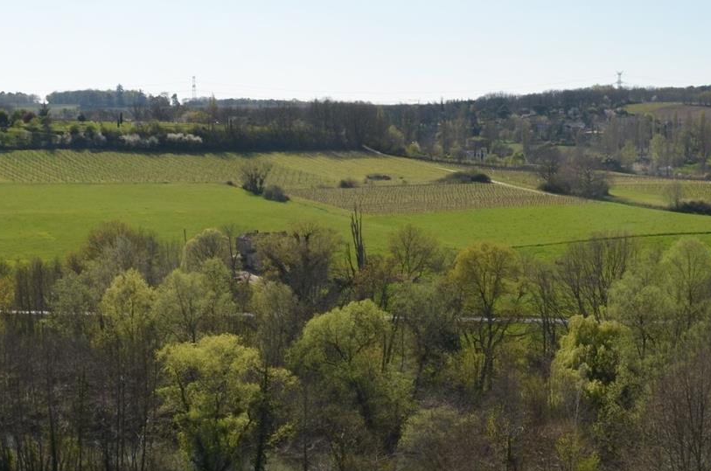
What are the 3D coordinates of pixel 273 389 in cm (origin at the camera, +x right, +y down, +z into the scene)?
(-466, 885, 5952)

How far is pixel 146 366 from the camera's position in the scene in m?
63.7

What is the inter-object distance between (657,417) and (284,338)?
36295 millimetres

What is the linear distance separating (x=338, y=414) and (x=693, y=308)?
23.8 meters

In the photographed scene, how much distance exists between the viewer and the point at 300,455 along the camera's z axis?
63663 millimetres

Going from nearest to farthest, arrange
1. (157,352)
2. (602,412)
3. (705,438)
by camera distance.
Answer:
(705,438) < (602,412) < (157,352)

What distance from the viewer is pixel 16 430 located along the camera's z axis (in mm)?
60216

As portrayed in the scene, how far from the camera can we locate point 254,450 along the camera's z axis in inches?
2359

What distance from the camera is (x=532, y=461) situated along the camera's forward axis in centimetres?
5197

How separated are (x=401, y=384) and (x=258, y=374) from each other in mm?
8837

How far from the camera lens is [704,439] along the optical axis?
118ft

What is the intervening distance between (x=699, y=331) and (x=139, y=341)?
35056mm

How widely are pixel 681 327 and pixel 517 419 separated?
1522 centimetres

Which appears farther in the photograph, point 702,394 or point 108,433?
point 108,433

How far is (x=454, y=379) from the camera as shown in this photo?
71676 mm

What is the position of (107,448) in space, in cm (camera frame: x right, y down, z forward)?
(-1404, 1217, 5934)

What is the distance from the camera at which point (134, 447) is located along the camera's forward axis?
60.5 m

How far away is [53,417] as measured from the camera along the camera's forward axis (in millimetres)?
59448

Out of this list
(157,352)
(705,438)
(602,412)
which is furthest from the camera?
(157,352)

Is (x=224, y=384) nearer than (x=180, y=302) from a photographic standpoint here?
Yes

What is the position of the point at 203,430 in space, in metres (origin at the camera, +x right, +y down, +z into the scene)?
(-8.22, 10.63, 56.56)

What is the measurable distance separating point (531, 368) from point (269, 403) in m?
20.8

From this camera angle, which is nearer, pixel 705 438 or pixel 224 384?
pixel 705 438
